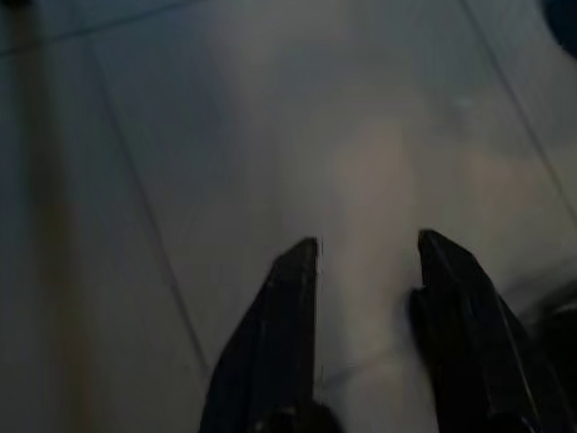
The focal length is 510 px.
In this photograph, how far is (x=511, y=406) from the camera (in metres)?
0.07

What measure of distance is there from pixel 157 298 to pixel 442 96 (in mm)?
520

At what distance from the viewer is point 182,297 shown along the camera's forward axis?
67.6cm

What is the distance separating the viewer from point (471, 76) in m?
0.80

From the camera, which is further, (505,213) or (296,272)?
(505,213)

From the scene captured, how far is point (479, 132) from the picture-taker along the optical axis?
78.2 centimetres

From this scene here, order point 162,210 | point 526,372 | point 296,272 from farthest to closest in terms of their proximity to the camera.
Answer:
point 162,210
point 296,272
point 526,372

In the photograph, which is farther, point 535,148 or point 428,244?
point 535,148

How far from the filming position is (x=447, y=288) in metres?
0.09

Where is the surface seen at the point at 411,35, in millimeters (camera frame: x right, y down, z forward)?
(200, -295, 801)

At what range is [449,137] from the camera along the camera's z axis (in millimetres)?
776

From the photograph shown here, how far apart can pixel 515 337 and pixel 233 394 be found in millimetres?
44

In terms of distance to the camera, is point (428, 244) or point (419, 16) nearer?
point (428, 244)

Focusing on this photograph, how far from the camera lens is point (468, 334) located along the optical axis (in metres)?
0.08

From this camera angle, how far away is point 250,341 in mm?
83

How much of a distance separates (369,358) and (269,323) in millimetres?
621

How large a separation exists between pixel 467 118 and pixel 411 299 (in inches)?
12.05

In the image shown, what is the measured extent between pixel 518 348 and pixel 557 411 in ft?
0.04

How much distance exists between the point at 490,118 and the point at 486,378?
31.31 inches

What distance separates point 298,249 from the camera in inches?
4.66

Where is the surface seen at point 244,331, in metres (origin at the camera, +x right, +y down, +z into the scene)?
(-0.007, 0.019, 0.088)

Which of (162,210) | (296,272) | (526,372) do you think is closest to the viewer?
(526,372)

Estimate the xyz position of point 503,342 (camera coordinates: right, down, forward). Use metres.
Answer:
(0.033, 0.020, 0.078)
